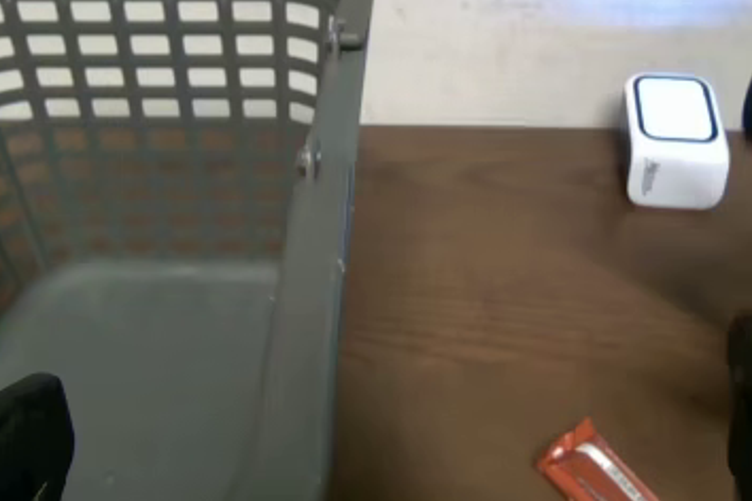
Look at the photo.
Which way is the grey basket located at (37,119) from the gripper, left or right?

Left.

Moving forward 26 centimetres along where it's aimed, does the hand stay short of the grey basket located at (37,119)?

Yes.

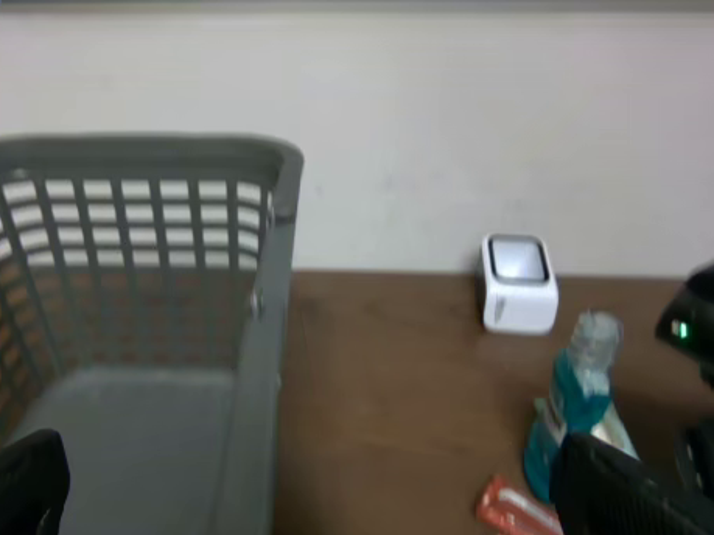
Which way is the grey basket located at (45,285) from the gripper, left or right?

Left.

Moving forward 83 centimetres along where it's aimed, does the hand stay short of the grey basket located at (45,285)?

No.

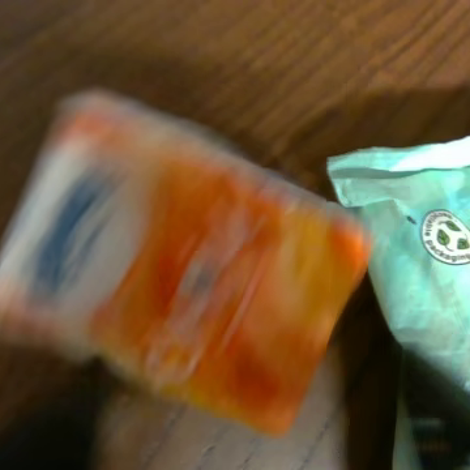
Which way is the orange snack packet located at (180,269) from the gripper, left or right?

Left.

